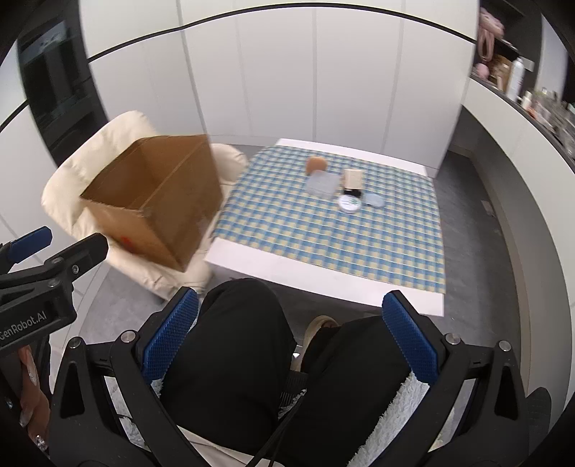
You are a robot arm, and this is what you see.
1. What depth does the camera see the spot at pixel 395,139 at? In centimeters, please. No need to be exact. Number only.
124
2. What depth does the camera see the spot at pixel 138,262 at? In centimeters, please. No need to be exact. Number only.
40
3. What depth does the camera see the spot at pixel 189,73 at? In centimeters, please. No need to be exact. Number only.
121
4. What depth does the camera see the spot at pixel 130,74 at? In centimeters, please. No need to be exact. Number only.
76
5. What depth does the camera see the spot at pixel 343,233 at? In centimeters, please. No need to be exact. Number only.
51
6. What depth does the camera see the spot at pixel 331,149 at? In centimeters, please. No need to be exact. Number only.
74
